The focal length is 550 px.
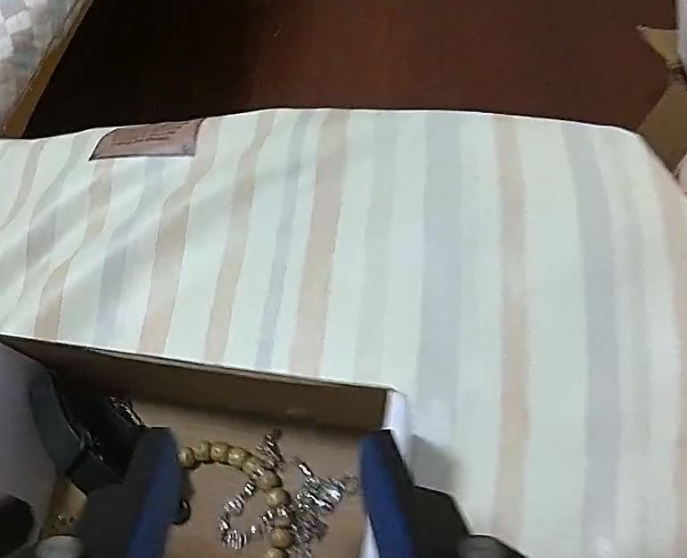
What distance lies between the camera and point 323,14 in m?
1.051

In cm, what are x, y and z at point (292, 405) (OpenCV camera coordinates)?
(-2.0, 5.1, 21.7)

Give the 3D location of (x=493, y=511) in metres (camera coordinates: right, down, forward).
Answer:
(0.065, 0.095, 0.211)

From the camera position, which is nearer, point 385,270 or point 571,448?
point 571,448

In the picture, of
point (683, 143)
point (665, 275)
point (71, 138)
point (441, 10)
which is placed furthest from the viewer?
point (441, 10)

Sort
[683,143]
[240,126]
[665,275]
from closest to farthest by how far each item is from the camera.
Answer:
[665,275] < [240,126] < [683,143]

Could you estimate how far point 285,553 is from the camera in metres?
0.214

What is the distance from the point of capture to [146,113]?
3.302 ft

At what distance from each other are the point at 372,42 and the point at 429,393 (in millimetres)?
903

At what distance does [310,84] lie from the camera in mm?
964

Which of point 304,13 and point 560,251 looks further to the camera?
point 304,13

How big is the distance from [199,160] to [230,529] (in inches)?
8.18

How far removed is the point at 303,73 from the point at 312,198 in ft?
2.531

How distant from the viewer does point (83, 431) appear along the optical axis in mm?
204

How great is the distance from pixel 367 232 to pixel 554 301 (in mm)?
98

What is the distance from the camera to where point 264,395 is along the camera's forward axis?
206mm

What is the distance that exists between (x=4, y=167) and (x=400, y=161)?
29.5 cm

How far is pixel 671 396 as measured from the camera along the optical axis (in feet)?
0.705

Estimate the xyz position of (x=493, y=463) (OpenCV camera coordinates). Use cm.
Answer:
(6.5, 7.7, 22.0)

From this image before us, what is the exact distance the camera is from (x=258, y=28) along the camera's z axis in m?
1.066

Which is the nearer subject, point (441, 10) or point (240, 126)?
point (240, 126)

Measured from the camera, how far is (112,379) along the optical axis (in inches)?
8.90

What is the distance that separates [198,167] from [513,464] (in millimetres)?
234
